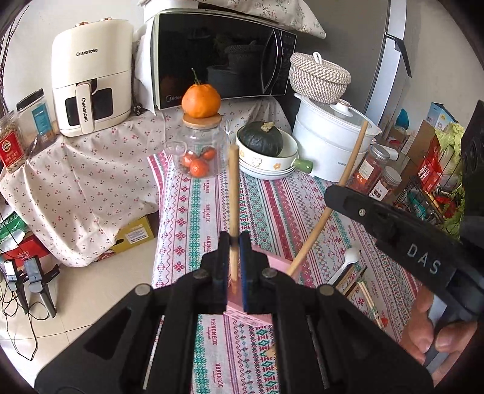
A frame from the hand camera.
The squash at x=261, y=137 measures 101mm across.
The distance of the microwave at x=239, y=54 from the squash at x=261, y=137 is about 258mm.
